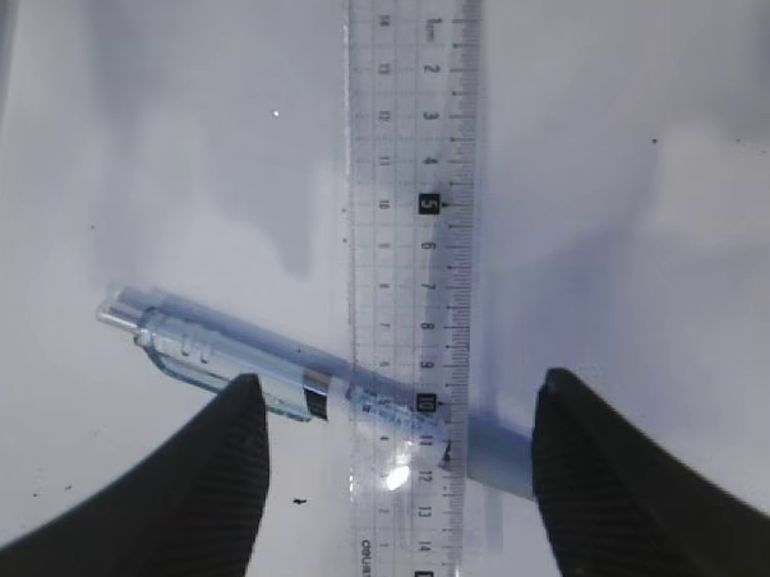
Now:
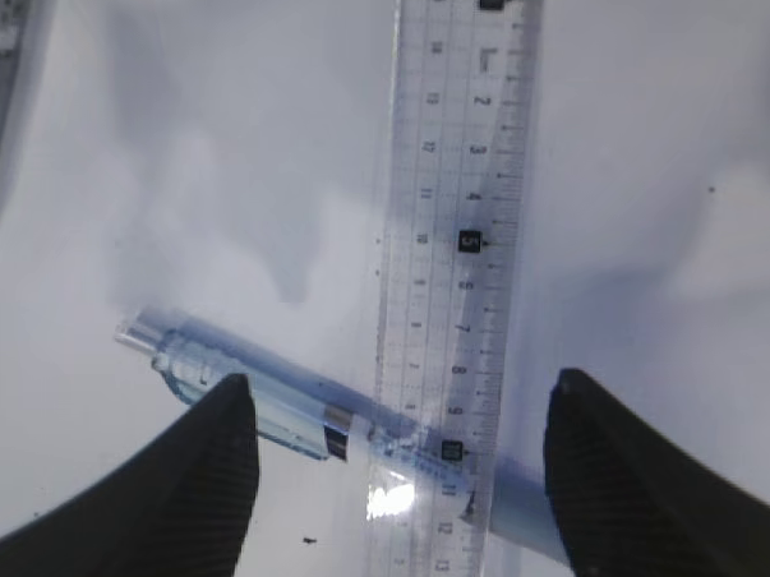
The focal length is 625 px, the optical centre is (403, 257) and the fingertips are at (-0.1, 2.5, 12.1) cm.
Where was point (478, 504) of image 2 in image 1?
[454, 452]
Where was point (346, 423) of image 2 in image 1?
[325, 384]
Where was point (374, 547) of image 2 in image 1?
[360, 500]
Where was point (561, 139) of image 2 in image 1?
[510, 101]
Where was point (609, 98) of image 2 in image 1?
[554, 59]
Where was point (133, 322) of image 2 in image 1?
[114, 302]
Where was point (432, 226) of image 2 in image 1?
[392, 192]
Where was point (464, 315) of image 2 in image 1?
[429, 274]
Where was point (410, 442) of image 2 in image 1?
[386, 398]
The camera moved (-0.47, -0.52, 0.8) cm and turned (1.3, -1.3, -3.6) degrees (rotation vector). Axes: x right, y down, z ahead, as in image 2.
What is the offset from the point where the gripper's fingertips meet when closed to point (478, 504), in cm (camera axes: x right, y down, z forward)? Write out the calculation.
In image 1: (454, 452)
Lens distortion: small
With the camera's turn undone = (454, 452) rotated by (-1.3, 1.3, 3.6) degrees = (456, 471)
Disparity in y = 471 - 504 = -33 px
Pixels from centre = 471 - 257 = 214 px
Depth = (focal length * move down - pixels from centre * move ahead) / disparity = (625 * (-0.52) - 214 * 0.8) / (-33) = (-325 - 171.2) / (-33) = -496.2 / (-33) = 15.0 cm
Right of the camera = (x - centre x) * depth / focal length = (478 - 403) * 15.0 / 625 = 1.8 cm
Down from the camera = (y - centre y) * depth / focal length = (504 - 257) * 15.0 / 625 = 5.9 cm
Offset = (right, down, depth) - fingertips = (1.8, 5.9, 15.0) - (-0.1, 2.5, 12.1) = (1.9, 3.4, 2.9) cm
If I closed now, would that point be between the fingertips? no
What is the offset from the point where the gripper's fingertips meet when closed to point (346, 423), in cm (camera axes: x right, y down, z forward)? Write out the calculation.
In image 1: (325, 384)
Lens distortion: small
With the camera's turn undone = (325, 384) rotated by (-1.3, 1.3, 3.6) degrees = (331, 394)
Disparity in y = 394 - 423 = -29 px
Pixels from centre = 394 - 257 = 137 px
Depth = (focal length * move down - pixels from centre * move ahead) / disparity = (625 * (-0.52) - 137 * 0.8) / (-29) = (-325 - 109.6) / (-29) = -434.6 / (-29) = 15.0 cm
Right of the camera = (x - centre x) * depth / focal length = (346 - 403) * 15.0 / 625 = -1.4 cm
Down from the camera = (y - centre y) * depth / focal length = (423 - 257) * 15.0 / 625 = 4.0 cm
Offset = (right, down, depth) - fingertips = (-1.4, 4.0, 15.0) - (-0.1, 2.5, 12.1) = (-1.3, 1.5, 2.9) cm
If I closed now, would that point be between the fingertips? no
